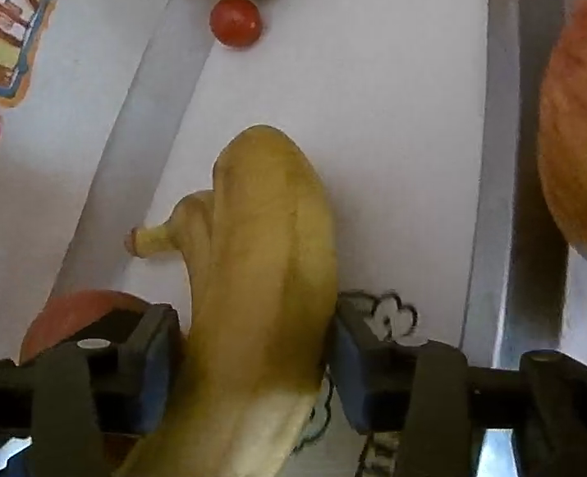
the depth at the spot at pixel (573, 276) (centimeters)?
14.5
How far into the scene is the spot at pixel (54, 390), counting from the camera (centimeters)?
8.1
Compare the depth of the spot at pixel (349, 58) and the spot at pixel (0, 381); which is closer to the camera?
spot at pixel (0, 381)
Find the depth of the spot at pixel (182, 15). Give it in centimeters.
31.2
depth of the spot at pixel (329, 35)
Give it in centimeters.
25.1
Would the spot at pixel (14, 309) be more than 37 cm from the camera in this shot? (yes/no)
No.
